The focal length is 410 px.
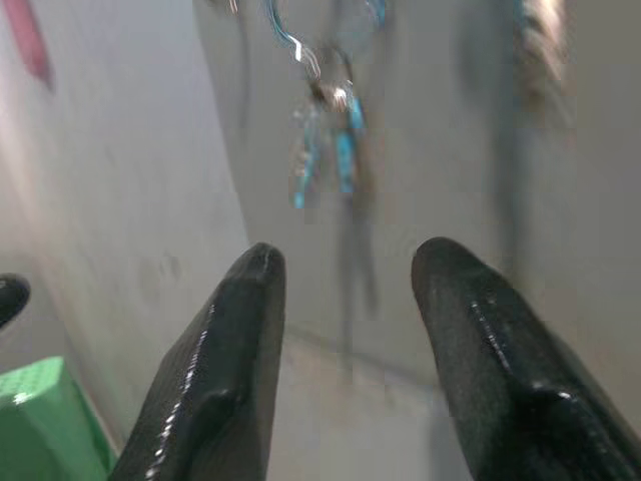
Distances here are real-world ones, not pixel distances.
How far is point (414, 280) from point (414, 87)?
0.055 meters

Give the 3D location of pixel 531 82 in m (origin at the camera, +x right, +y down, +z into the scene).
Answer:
(0.047, -0.034, 0.090)

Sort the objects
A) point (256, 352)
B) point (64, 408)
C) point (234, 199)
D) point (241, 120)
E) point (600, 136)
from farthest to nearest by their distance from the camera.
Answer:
1. point (64, 408)
2. point (234, 199)
3. point (241, 120)
4. point (600, 136)
5. point (256, 352)

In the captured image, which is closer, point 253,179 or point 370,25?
point 370,25

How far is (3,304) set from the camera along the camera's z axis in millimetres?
182

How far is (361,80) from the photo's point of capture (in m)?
0.129

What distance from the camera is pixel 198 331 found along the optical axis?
0.066 metres

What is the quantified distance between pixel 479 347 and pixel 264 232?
148 mm

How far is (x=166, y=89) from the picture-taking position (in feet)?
0.832

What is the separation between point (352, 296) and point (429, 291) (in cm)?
6.7

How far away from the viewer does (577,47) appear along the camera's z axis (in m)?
0.081

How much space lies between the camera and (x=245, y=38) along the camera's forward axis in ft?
0.569

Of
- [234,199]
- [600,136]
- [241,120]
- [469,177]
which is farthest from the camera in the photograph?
[234,199]

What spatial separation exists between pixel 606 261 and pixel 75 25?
45.6 cm

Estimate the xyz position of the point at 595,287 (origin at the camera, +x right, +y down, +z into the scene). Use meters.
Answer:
(0.061, 0.011, 0.089)

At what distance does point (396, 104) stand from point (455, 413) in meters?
0.086

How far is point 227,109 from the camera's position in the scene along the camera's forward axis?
0.660 ft

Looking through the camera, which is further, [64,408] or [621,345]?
[64,408]

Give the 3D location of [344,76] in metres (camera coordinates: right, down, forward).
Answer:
(0.008, -0.053, 0.133)

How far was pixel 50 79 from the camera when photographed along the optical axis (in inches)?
20.37

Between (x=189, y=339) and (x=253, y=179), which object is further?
(x=253, y=179)

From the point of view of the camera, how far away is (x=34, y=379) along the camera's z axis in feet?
3.041
